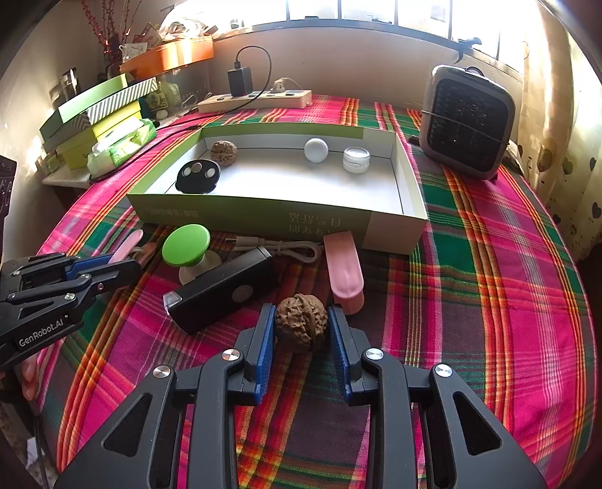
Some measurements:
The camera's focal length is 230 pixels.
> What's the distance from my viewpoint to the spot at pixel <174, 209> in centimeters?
Relative to the camera, the spot at pixel <174, 209> sits at a depth of 16.2 centimetres.
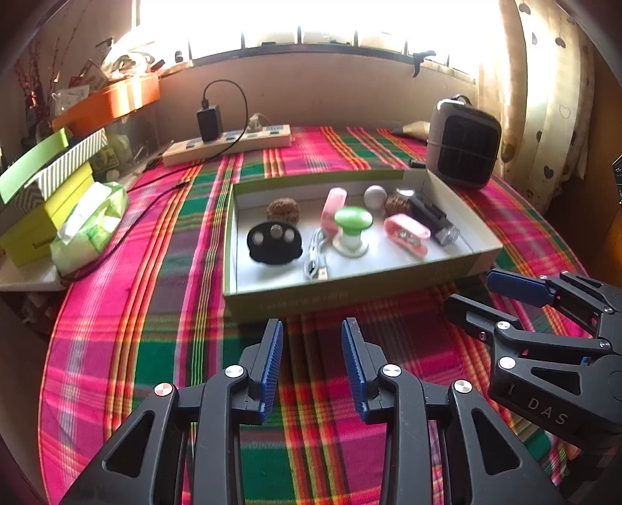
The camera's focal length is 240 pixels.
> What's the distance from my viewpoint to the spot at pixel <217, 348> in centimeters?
Relative to the camera, the spot at pixel <217, 348> sits at a depth of 15.3 centimetres.
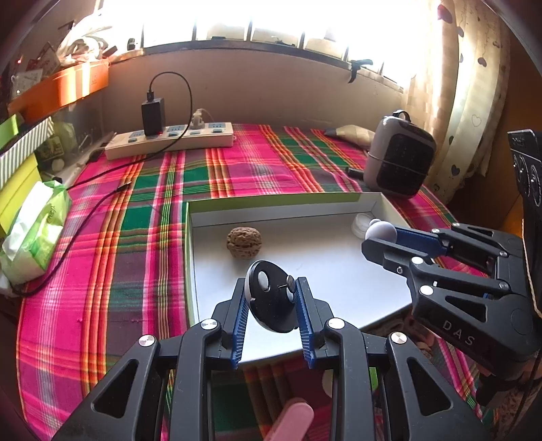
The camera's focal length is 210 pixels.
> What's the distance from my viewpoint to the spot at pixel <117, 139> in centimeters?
Relative to the camera, the spot at pixel <117, 139> sits at a depth of 30.2 centimetres.
